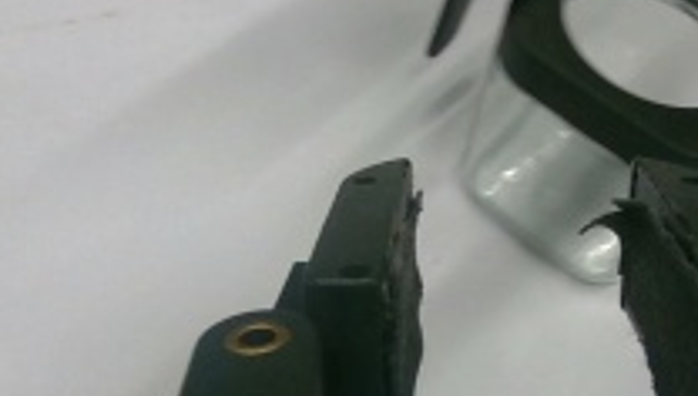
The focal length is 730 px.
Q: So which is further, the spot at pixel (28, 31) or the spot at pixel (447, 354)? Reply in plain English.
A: The spot at pixel (28, 31), by depth.
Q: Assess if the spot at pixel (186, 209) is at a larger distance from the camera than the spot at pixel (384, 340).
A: yes
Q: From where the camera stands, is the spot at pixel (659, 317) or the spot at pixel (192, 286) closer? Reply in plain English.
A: The spot at pixel (659, 317), it seems.
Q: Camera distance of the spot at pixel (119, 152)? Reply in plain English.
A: Depth: 261 mm.
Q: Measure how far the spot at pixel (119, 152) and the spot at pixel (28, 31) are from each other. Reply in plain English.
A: It comes to 63 mm.
